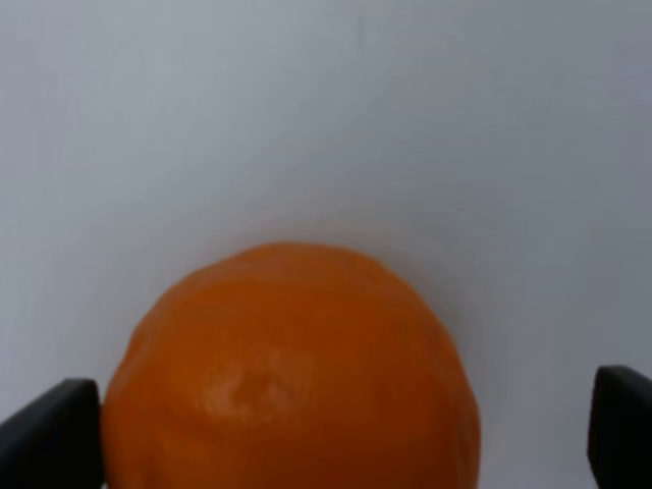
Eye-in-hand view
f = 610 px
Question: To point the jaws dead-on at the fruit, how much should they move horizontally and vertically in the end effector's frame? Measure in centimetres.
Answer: left by 1.0 / up by 1.9

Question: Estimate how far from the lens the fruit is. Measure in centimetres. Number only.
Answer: 9.9

